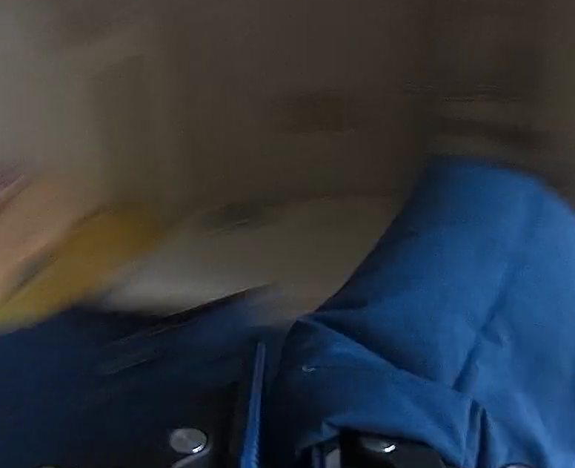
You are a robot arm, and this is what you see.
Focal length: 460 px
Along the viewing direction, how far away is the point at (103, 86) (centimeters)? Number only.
99.5
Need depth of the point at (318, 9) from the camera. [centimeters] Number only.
87.6
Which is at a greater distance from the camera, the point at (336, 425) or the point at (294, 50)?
point at (294, 50)
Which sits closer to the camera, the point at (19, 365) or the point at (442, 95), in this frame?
point at (19, 365)
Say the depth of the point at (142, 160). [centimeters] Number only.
105.7
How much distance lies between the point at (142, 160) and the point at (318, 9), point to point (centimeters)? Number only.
53.8
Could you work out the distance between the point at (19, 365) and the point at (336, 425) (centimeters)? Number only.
32.7
